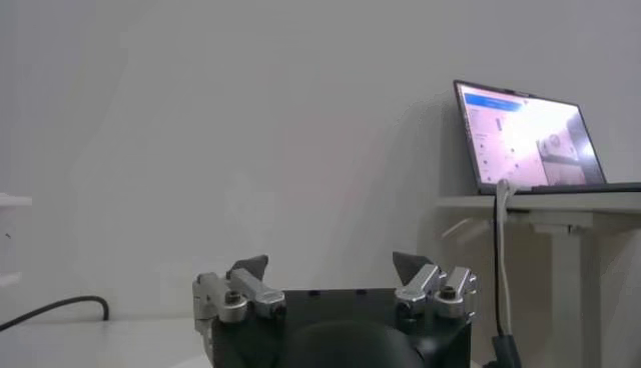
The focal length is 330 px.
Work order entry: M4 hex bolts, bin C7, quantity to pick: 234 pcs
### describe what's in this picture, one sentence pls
A black and silver robot gripper is in the foreground facing a plain pale wall, with a white surface and a dark cable at the left and an open laptop with its screen on sitting on a white table at the right.

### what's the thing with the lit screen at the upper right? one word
Laptop

### How far is the spot at (92,42) from me, looking through this camera, in metres?
0.535

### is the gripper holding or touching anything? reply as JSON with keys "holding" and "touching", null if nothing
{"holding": null, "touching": null}

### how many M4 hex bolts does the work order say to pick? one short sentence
The work order says to pick 234 pcs.

